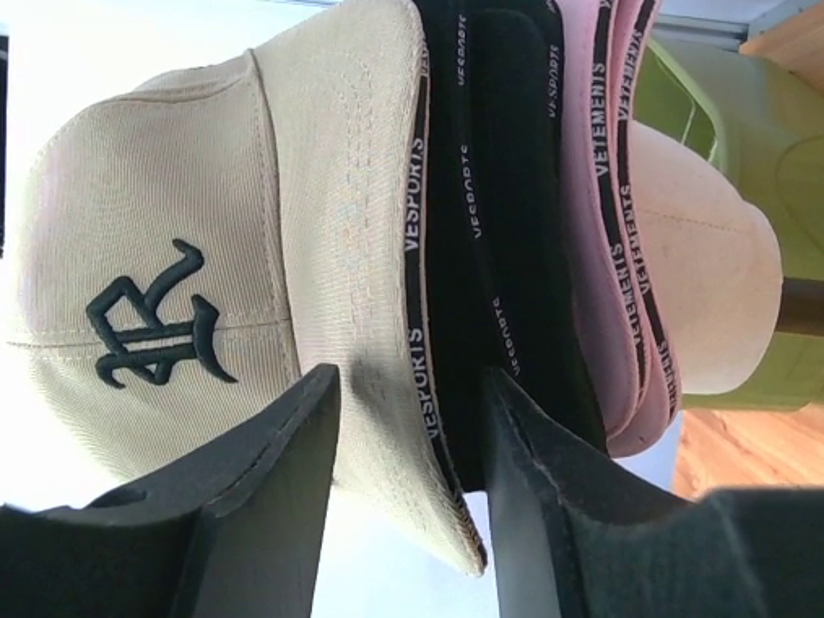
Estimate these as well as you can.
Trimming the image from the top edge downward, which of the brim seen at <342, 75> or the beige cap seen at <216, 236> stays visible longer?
The beige cap

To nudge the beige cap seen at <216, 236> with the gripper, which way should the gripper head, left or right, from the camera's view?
Left

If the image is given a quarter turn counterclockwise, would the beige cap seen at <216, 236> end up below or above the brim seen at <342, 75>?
Below

